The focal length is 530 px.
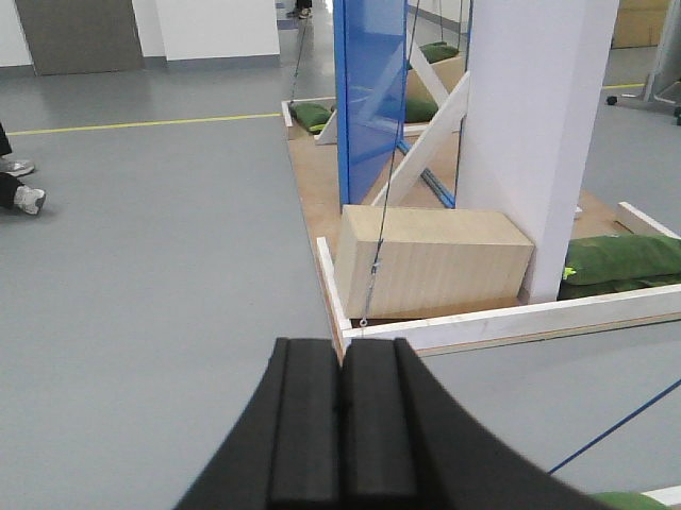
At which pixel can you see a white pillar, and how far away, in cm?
(532, 138), 139.7 cm

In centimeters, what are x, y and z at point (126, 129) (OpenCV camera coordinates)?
(-133.0, -68.6, 330.6)

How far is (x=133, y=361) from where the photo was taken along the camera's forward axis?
4.770ft

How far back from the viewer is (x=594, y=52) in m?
1.197

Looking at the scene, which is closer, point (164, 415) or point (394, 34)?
point (164, 415)

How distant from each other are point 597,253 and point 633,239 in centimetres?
14.8

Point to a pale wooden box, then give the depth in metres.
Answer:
(437, 260), 1.386 metres

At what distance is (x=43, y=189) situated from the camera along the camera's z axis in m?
2.525

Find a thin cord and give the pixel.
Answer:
[381,224]

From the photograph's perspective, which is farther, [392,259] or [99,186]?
[99,186]

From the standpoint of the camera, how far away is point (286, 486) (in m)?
0.082

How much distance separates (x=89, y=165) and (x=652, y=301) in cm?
260.2

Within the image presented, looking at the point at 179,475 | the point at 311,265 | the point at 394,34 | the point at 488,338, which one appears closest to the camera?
the point at 179,475

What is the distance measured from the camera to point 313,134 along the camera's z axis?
120.02 inches

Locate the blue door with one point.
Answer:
(367,96)

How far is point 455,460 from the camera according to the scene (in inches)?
3.23

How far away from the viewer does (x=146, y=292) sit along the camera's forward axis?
1.745 meters

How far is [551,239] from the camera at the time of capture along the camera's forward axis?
1.407 meters

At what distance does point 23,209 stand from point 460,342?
6.268ft

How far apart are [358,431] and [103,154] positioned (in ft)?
10.327

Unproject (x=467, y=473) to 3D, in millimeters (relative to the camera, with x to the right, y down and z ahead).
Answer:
(19, 35, 79)
